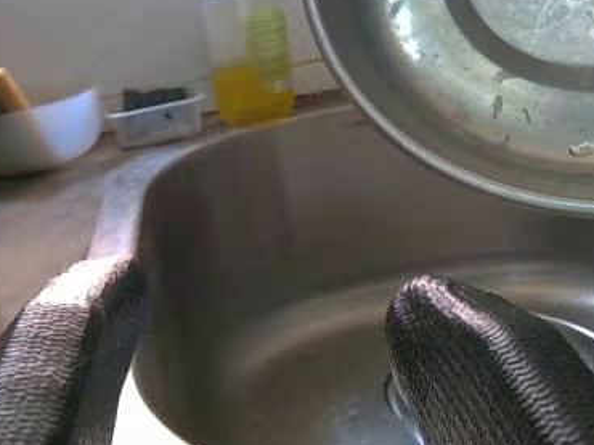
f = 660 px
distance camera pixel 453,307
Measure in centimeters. 9.0 centimeters or so.
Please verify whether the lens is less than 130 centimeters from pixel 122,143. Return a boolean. true
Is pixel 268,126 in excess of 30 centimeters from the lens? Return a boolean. true
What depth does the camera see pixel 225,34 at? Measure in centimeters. It's 55.6 centimeters away.
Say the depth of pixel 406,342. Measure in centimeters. Close to 10.3 centimeters.
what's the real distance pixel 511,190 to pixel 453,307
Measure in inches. Somewhere around 4.5 inches.
